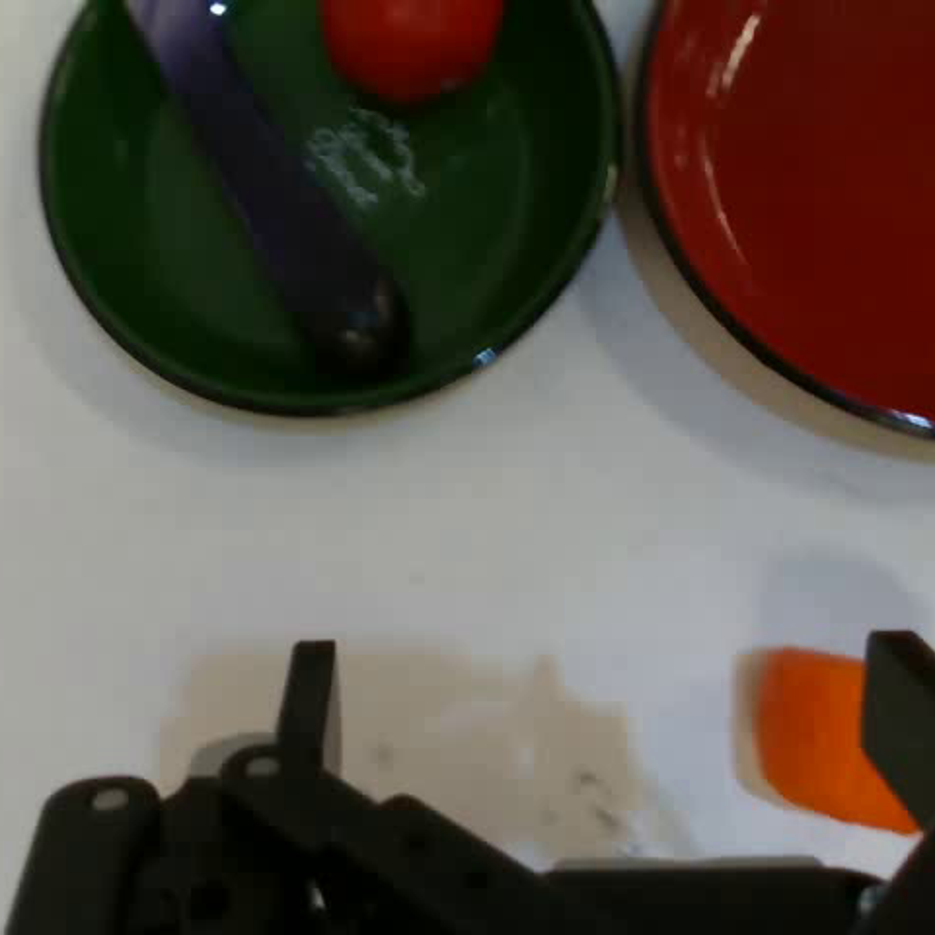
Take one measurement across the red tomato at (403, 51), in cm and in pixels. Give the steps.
True span ≈ 6.1 cm
Edge pixels: (328, 51), (489, 51)
Span in pixels = 489 - 328 = 161 px
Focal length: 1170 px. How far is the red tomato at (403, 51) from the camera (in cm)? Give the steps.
Depth = focal length * true span / span in pixels = 1170 * 6.1 / 161 = 44.3 cm
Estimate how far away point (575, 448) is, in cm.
43.7
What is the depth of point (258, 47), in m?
0.485
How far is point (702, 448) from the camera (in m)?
0.431
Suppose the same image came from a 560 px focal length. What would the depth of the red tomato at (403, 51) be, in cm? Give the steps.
Depth = focal length * true span / span in pixels = 560 * 6.1 / 161 = 21.2 cm
